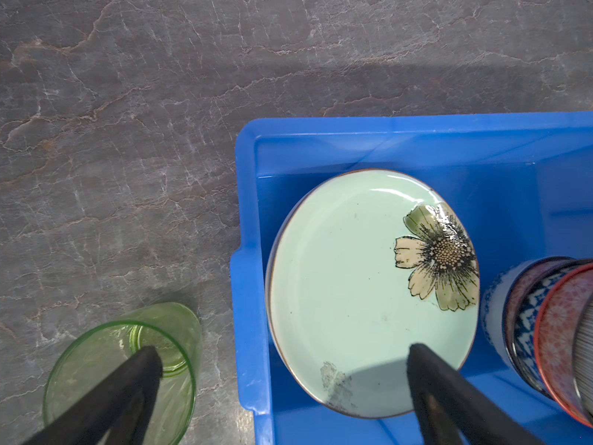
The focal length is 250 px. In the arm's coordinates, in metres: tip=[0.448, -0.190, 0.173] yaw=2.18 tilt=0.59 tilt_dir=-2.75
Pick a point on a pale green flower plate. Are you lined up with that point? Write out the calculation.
Pale green flower plate: pixel (374, 267)
Going straight down, the gripper lands at: (262, 319)
Gap right in the image ≈ 0.109 m
Gap up in the image ≈ 0.023 m
Image right, in the arm's axes = (cos(yaw), sin(yaw)) = (cos(2.18), sin(2.18)) = (-0.572, 0.820)
Image up, in the arm's axes = (-sin(yaw), cos(yaw)) = (-0.820, -0.572)
Move = gap right * image right + gap up * image up = 0.109 * (-0.572, 0.820) + 0.023 * (-0.820, -0.572) = (-0.081, 0.076) m
Target = tip + move = (0.448, -0.190) + (-0.081, 0.076) = (0.367, -0.114) m
Length of the move = sqrt((-0.081)^2 + 0.076^2) = 0.111 m
Lined up (within 0.02 m)? 0.111 >= 0.02, so no
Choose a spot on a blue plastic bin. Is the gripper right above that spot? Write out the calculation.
Blue plastic bin: pixel (529, 175)
Going straight down, the gripper lands at: (262, 319)
Gap right in the image ≈ 0.322 m
Gap up in the image ≈ 0.118 m
Image right, in the arm's axes = (cos(yaw), sin(yaw)) = (cos(2.18), sin(2.18)) = (-0.572, 0.820)
Image up, in the arm's axes = (-sin(yaw), cos(yaw)) = (-0.820, -0.572)
Move = gap right * image right + gap up * image up = 0.322 * (-0.572, 0.820) + 0.118 * (-0.820, -0.572) = (-0.281, 0.197) m
Target = tip + move = (0.448, -0.190) + (-0.281, 0.197) = (0.167, 0.007) m
Length of the move = sqrt((-0.281)^2 + 0.197^2) = 0.343 m
Lined up (within 0.02 m)? 0.343 >= 0.02, so no
